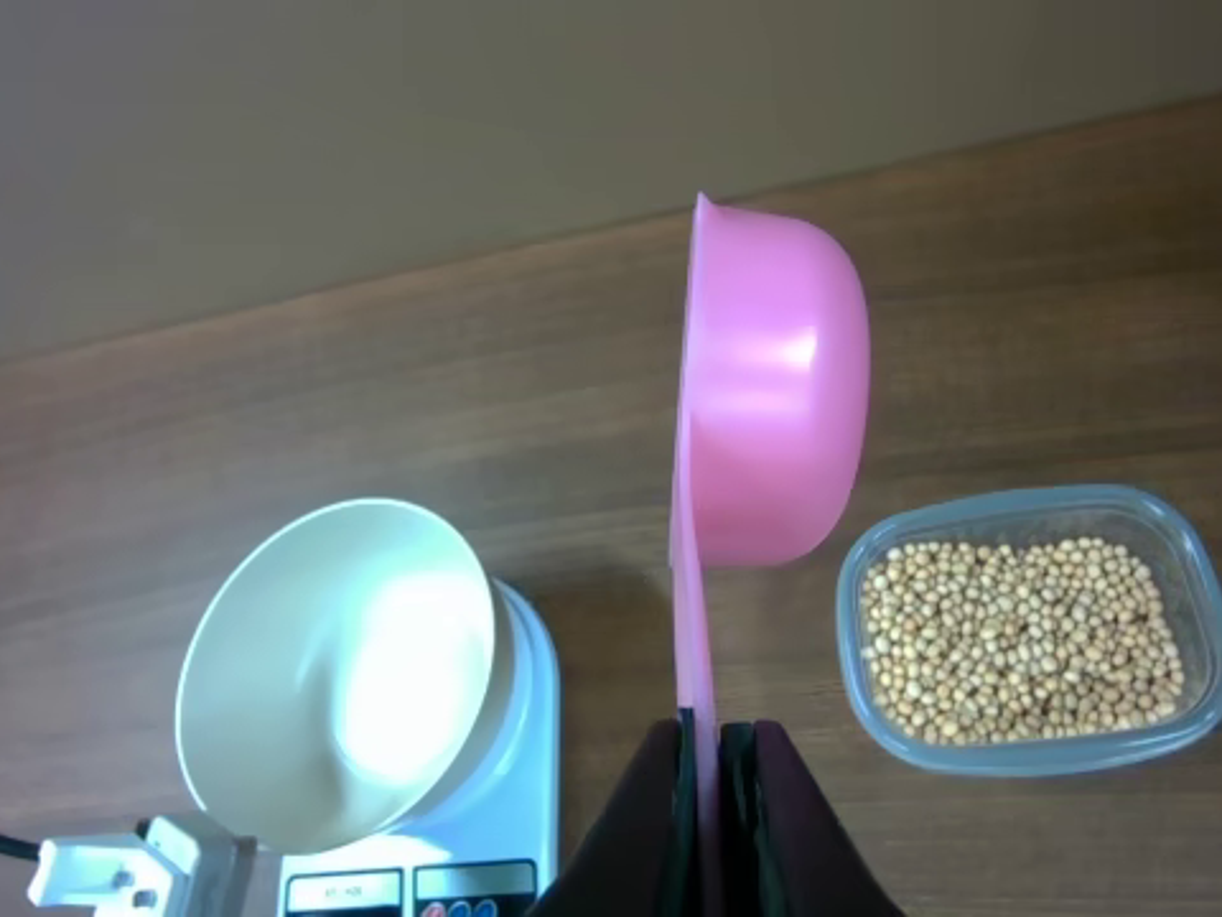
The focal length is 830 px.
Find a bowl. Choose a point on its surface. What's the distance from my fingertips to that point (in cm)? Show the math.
Where the fingertips would meet: pixel (717, 760), depth ≈ 9.5 cm
Bowl: pixel (1093, 510), depth ≈ 37.6 cm
Forward = object depth − fingertip depth = 37.6 − 9.5 = 28.1 cm
Right of the fingertips ≈ 17.1 cm
Down from the fingertips ≈ -1.0 cm
Distance = √(forward² + right² + down²) = √(28.1² + 17.1² + (-1.0)²) = 32.9 cm
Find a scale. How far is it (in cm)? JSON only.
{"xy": [464, 864], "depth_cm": 41.4}
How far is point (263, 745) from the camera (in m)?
0.418
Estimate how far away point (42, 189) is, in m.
0.551
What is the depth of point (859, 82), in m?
0.521
